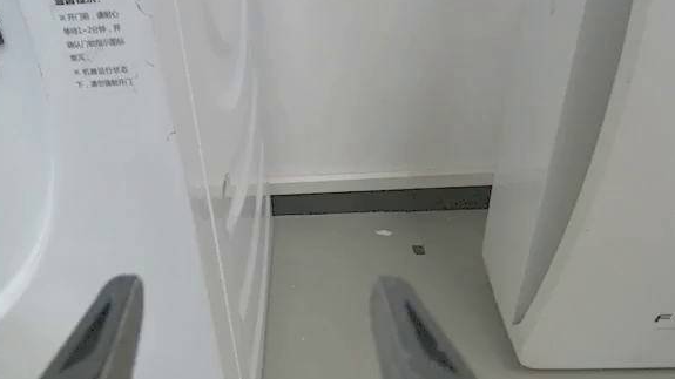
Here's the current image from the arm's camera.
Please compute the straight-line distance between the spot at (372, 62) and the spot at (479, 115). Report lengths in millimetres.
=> 170mm
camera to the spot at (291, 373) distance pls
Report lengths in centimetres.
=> 68.5cm
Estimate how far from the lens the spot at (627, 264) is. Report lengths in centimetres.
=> 57.3cm
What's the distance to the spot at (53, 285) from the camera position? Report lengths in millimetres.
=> 356mm
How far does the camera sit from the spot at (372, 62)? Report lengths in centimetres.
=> 82.3cm
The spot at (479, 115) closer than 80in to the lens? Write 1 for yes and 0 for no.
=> 1
